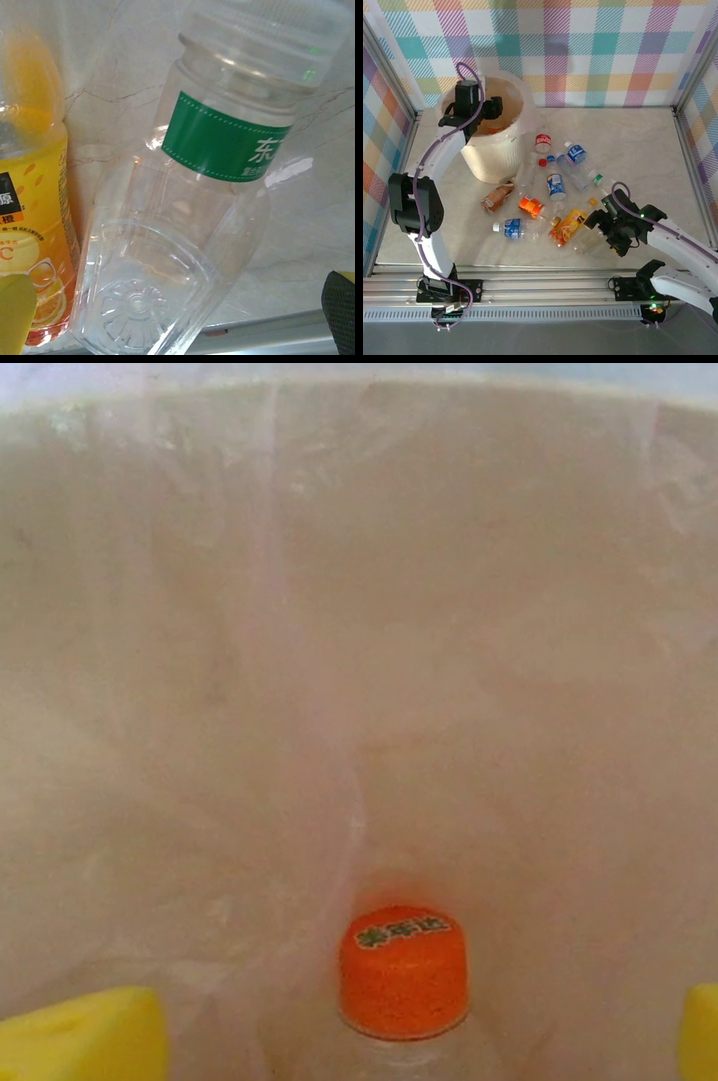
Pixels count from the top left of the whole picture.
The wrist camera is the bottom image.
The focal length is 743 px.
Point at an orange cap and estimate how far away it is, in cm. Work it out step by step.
Location: (403, 974)
Opposite edges: (403, 905), (403, 1040)
Apparent size = 1040 - 905 = 135 px
Physical size: about 3.0 cm
Depth = focal length * physical size / apparent size = 743 * 3.0 / 135 = 16.5 cm
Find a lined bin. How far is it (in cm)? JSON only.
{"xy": [577, 669], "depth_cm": 11.5}
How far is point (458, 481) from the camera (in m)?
0.090
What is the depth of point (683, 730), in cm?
11.9
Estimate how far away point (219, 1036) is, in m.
0.178
